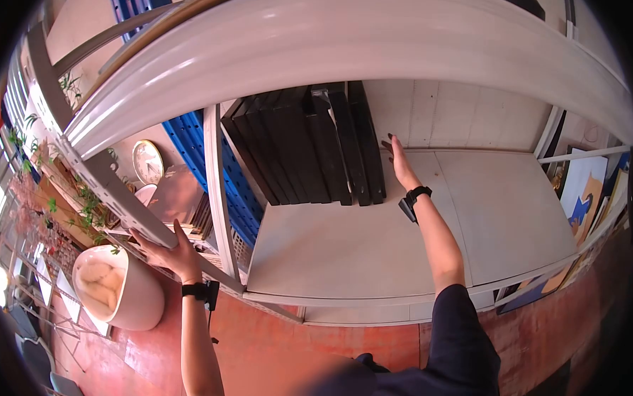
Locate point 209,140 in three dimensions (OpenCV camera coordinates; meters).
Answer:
(-0.284, -0.152, 0.516)

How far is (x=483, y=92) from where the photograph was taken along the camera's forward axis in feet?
1.912

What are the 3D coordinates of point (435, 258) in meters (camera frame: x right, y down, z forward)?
(0.249, 0.127, 0.398)

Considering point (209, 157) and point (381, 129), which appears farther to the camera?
point (381, 129)

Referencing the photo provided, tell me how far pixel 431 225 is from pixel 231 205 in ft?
2.266

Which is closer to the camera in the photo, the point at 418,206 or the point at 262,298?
the point at 418,206

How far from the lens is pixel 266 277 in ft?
1.982

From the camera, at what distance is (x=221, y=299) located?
1514 millimetres

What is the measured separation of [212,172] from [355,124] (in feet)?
1.257

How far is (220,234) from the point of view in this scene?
0.565m

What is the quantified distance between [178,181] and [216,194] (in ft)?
1.437

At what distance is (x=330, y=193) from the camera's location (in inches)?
27.21

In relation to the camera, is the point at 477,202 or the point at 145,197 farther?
the point at 145,197

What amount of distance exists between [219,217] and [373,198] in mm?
464

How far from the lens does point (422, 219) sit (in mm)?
448

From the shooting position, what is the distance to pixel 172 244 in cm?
33.5

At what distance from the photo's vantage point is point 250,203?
810 millimetres

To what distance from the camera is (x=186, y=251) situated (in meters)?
0.352

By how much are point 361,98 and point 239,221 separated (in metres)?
0.716

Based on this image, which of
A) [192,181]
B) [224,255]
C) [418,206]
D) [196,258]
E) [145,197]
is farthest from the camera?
[145,197]

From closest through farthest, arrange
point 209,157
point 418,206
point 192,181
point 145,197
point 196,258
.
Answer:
point 196,258 → point 418,206 → point 209,157 → point 192,181 → point 145,197

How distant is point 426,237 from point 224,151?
2.037 ft

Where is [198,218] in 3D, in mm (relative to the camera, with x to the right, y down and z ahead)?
(-409, 73, 683)
